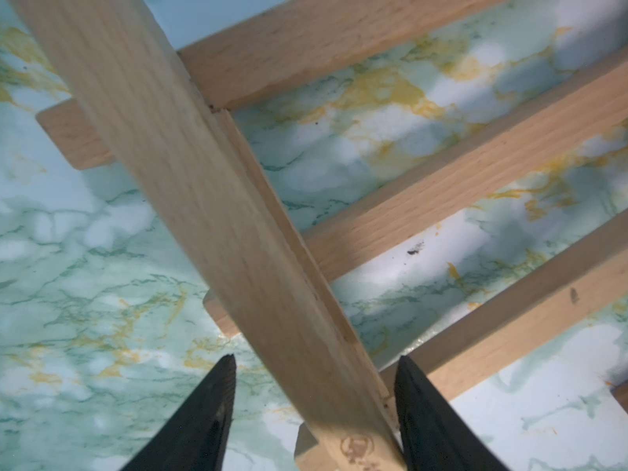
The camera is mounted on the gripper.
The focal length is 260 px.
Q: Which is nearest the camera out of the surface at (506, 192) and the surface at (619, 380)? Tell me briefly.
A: The closer one is the surface at (506, 192).
